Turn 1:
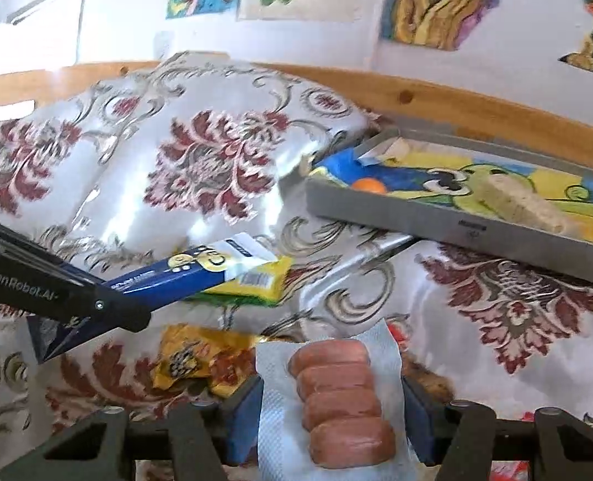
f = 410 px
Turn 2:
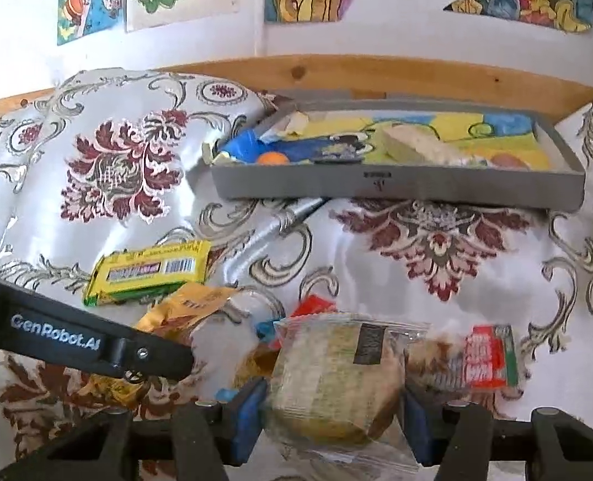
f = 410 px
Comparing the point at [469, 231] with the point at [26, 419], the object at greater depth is the point at [469, 231].
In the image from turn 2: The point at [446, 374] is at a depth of 8.4 in.
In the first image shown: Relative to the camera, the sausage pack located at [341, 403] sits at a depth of 5.0 in.
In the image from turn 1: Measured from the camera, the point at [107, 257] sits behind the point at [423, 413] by 9.5 in.
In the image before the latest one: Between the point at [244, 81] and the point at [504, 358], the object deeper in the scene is the point at [244, 81].
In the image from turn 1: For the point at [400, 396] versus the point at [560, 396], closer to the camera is the point at [400, 396].
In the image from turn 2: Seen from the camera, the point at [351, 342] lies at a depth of 5.1 in.
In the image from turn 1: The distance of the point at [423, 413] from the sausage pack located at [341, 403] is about 1.4 in.
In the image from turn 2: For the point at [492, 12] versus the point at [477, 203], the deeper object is the point at [492, 12].
